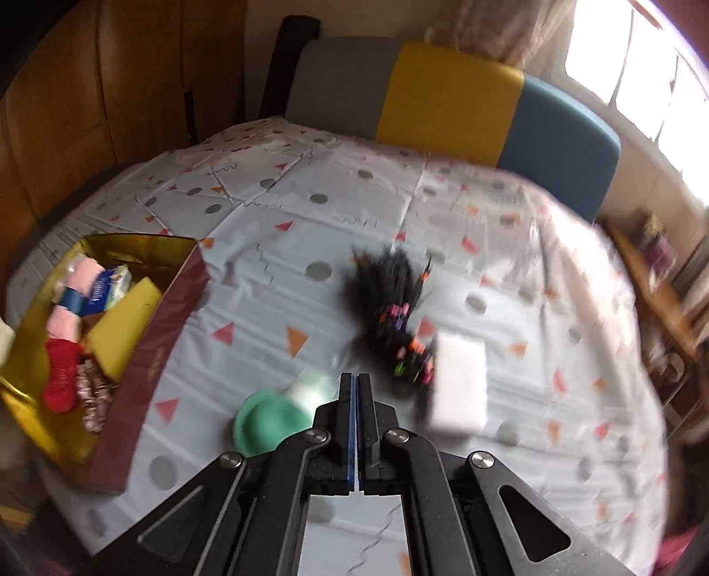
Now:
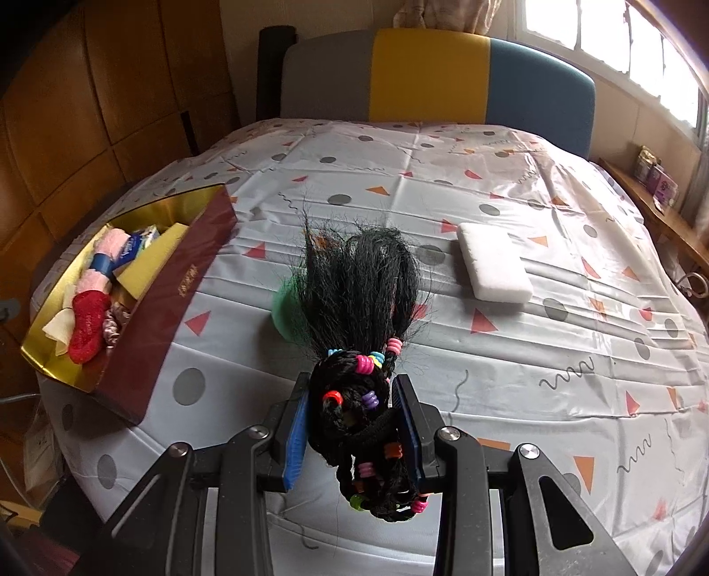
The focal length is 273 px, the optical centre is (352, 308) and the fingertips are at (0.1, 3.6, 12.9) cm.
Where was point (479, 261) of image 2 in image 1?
[440, 393]
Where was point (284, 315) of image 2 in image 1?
[246, 432]
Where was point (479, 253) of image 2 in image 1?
[444, 383]
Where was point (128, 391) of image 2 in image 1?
[110, 467]
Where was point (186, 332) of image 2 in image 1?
[156, 415]
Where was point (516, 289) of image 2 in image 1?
[467, 426]
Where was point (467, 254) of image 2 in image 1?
[432, 382]
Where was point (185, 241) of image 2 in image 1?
[155, 317]
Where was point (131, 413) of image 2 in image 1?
[114, 486]
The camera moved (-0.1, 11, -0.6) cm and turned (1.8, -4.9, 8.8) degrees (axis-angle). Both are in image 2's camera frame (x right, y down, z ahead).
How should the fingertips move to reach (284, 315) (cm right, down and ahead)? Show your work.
In image 1: (246, 432)
Lens distortion: too large to triangulate
Estimated depth ≈ 19.1 cm
Right of the camera = (x − centre x) × depth / focal length = (284 − 352) × 19.1 / 273 = -4.8 cm
Down from the camera = (y − centre y) × depth / focal length = (315 − 308) × 19.1 / 273 = 0.5 cm
Offset = (right, down, depth) − fingertips = (-4.8, 0.5, 19.1) − (0.1, 3.6, 12.9) = (-4.9, -3.1, 6.2) cm
Between the fingers? no
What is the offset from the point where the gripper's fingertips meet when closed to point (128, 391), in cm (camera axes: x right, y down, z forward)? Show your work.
In image 1: (110, 467)
Lens distortion: too large to triangulate
Estimated depth ≈ 14.1 cm
Right of the camera ≈ -16.3 cm
Down from the camera ≈ 6.0 cm
Offset = (right, down, depth) − fingertips = (-16.3, 6.0, 14.1) − (0.1, 3.6, 12.9) = (-16.4, 2.4, 1.2) cm
Between the fingers? no
